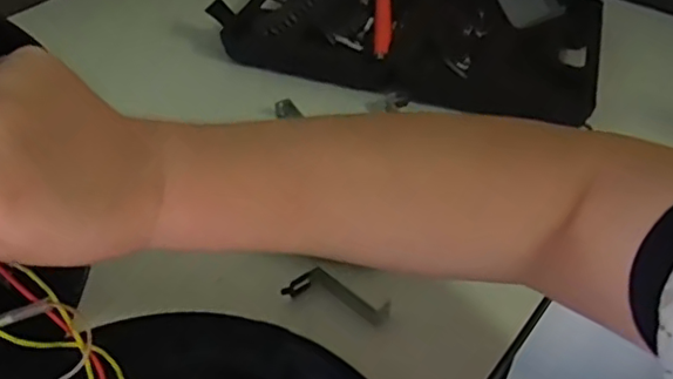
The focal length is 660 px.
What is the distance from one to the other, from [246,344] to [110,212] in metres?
0.139

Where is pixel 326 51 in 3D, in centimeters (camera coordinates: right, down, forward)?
(-1.1, -13.0, 61.2)

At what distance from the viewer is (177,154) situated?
0.832ft

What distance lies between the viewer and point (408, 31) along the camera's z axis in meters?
0.643

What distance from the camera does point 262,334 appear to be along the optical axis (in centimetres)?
35.2

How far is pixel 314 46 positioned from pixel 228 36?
8.3 cm

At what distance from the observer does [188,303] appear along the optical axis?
0.421m

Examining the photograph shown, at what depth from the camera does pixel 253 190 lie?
0.263 meters

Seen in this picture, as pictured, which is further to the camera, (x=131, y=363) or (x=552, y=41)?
(x=552, y=41)

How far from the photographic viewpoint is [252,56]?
2.018 feet

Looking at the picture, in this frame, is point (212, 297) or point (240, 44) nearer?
point (212, 297)

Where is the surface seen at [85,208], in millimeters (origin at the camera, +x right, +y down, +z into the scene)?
(-91, 7, 232)

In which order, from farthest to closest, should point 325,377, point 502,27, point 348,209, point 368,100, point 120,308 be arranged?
point 502,27, point 368,100, point 120,308, point 325,377, point 348,209

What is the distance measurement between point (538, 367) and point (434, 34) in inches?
14.59

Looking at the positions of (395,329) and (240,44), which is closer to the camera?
(395,329)

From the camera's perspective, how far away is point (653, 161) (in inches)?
11.77

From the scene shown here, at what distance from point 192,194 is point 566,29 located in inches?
20.17

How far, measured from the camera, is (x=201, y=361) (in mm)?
354

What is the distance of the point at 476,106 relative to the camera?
590 mm

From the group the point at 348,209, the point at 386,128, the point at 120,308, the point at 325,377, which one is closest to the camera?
the point at 348,209

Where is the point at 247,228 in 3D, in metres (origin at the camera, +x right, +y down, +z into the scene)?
(-0.037, 0.016, 0.268)

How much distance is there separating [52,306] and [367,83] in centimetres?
35.9

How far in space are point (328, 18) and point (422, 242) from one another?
0.409 m
